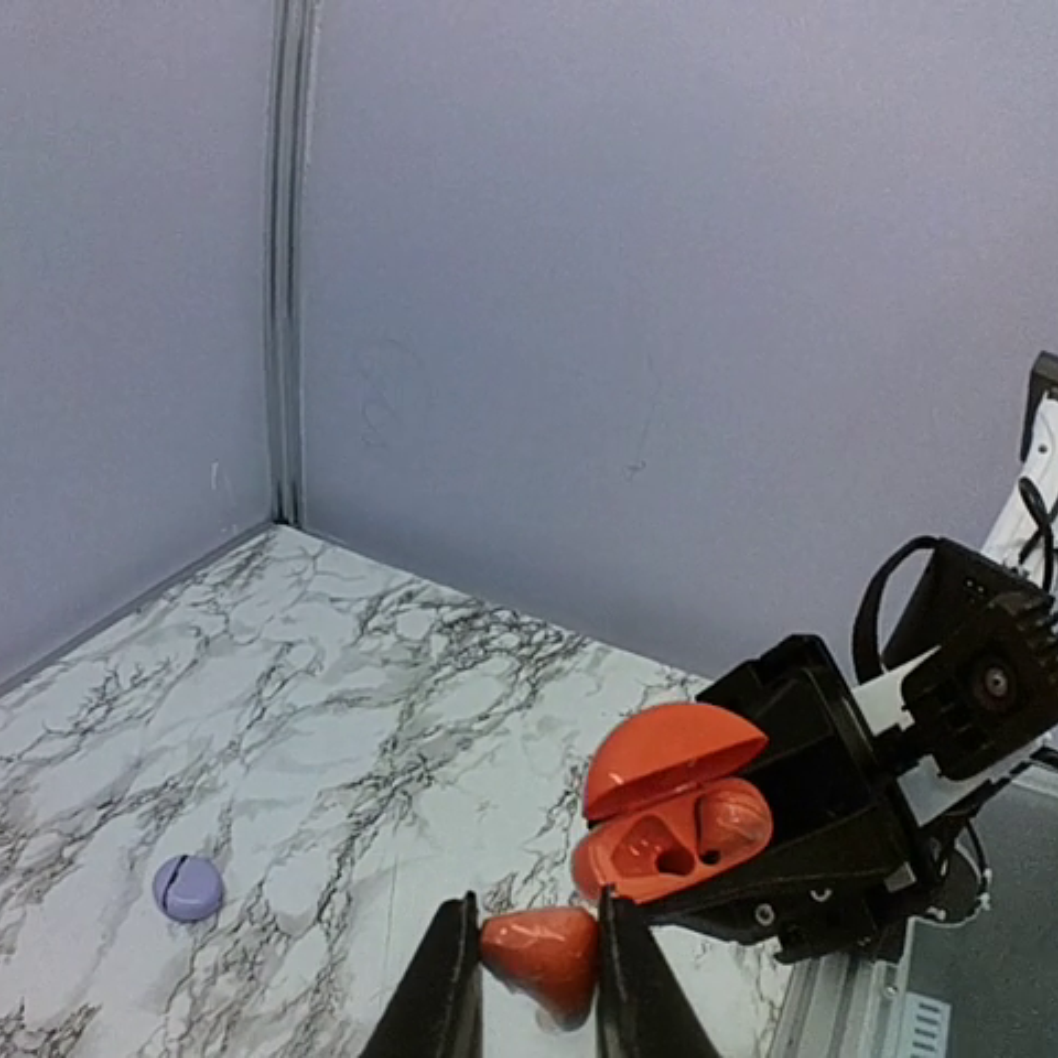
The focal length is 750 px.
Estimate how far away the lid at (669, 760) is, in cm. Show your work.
True size ≈ 2.0 cm
Edge pixels: (650, 708), (681, 791)
Apparent size = √((681 - 650)² + (791 - 708)²) = 89 px
Depth = focal length · true size / apparent size = 750 · 2.0 / 89 = 16.9 cm
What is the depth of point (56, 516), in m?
0.628
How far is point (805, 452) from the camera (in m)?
0.654
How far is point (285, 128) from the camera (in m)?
0.717
